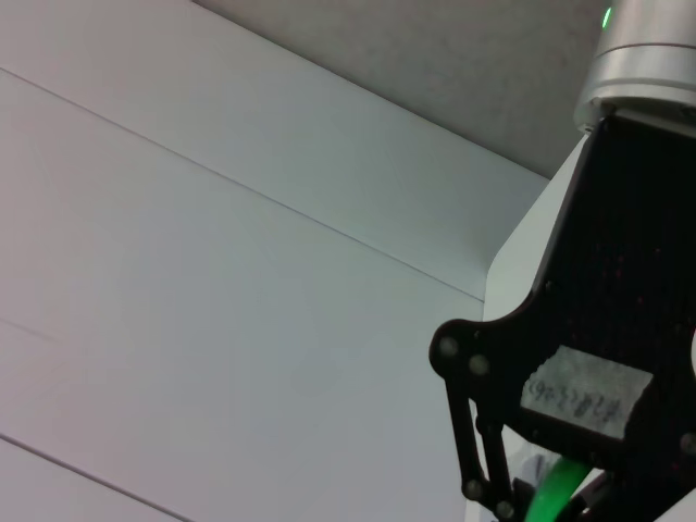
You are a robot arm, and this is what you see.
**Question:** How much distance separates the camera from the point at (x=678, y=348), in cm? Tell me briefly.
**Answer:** Relative to the camera, the point at (x=678, y=348) sits at a depth of 12.0cm.

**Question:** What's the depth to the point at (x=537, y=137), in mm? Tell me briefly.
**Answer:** The z-distance from the camera to the point at (x=537, y=137) is 757mm.

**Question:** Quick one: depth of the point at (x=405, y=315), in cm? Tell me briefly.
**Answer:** In this image, the depth of the point at (x=405, y=315) is roughly 61.3cm.

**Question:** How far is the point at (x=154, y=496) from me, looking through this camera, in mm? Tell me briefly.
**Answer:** The point at (x=154, y=496) lies at roughly 444mm from the camera.

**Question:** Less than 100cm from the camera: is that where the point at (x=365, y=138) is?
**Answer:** Yes

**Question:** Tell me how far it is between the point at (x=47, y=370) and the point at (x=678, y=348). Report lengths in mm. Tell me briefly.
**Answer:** The point at (x=47, y=370) and the point at (x=678, y=348) sit about 446mm from each other.

